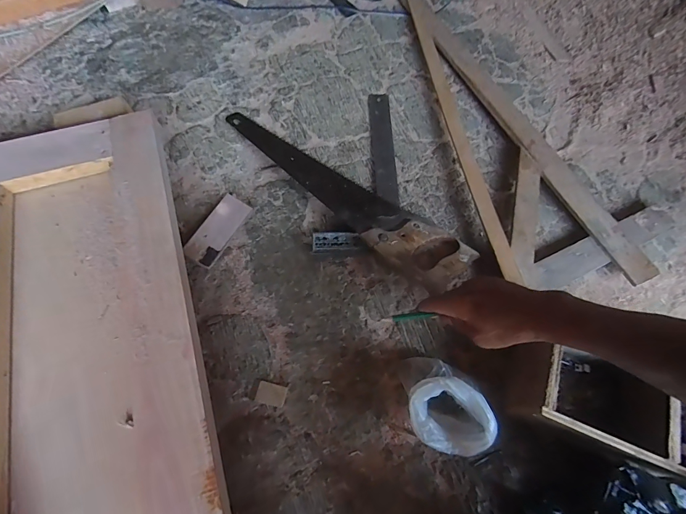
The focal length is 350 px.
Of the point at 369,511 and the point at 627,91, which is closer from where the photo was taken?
the point at 369,511

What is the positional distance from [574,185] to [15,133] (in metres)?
1.035

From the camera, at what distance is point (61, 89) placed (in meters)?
0.694

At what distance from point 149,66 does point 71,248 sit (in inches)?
17.43

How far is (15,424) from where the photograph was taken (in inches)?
16.71

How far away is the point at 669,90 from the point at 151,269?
3.195ft

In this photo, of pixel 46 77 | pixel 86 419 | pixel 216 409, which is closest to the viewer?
pixel 86 419

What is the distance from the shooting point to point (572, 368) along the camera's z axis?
506 millimetres

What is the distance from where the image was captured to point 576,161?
0.671 meters

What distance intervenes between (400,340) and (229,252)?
31.8 cm

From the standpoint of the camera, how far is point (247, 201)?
0.628 m

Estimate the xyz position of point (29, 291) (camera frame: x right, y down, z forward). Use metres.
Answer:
(-0.433, 0.048, 0.480)

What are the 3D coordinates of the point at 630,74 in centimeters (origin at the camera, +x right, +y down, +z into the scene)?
(57.0, -36.1, 68.9)

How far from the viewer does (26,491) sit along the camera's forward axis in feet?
1.321

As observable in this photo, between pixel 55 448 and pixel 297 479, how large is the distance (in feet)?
0.977

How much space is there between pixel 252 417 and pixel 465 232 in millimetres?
456

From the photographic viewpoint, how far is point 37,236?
514 mm

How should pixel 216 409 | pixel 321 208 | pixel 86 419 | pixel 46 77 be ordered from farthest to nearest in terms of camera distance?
pixel 46 77, pixel 321 208, pixel 216 409, pixel 86 419

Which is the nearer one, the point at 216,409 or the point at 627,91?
the point at 216,409

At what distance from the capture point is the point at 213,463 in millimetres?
389

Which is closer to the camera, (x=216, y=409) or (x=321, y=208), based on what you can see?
(x=216, y=409)

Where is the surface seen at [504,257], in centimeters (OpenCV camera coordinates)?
(25.7, 0.1, 55.1)

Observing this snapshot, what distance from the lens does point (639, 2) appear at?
70.9 centimetres
